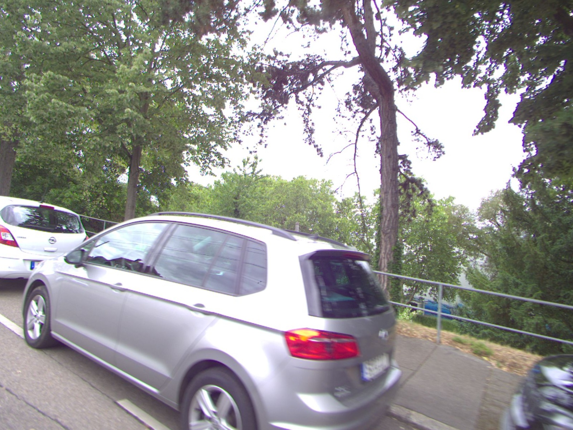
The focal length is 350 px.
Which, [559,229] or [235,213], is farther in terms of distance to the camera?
[235,213]

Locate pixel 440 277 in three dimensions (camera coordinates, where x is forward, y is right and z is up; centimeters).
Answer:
(3917, 1706, -666)

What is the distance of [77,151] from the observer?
1070 centimetres

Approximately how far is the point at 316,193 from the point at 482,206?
26278 millimetres

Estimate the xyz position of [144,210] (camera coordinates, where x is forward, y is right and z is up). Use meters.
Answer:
(29.70, -11.98, 0.40)

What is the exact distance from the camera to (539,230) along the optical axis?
48.8 ft

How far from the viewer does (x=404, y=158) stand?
12232 mm

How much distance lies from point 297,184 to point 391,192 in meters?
43.1

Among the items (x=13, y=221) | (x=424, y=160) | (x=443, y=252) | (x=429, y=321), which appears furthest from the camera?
(x=429, y=321)

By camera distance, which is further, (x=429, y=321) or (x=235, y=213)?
(x=429, y=321)

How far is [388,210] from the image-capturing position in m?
9.84

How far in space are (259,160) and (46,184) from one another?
1539cm

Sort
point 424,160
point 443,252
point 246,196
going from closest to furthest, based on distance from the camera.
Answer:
point 424,160, point 246,196, point 443,252

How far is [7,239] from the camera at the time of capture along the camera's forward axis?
212 inches

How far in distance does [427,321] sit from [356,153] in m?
39.1

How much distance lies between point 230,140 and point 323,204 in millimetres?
40062

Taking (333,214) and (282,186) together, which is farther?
(282,186)

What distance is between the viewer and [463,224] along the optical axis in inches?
1506

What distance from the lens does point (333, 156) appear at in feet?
42.9

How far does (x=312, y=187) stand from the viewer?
57301mm

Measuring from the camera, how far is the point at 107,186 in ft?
84.0

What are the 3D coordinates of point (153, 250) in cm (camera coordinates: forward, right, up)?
(284, -107, -27)

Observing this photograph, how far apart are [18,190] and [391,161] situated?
26220 millimetres
